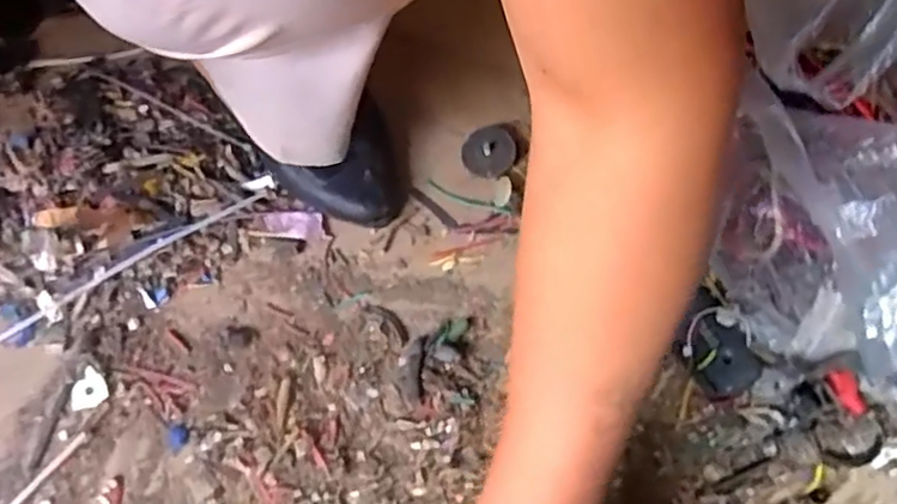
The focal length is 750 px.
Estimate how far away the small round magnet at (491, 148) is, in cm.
54.8
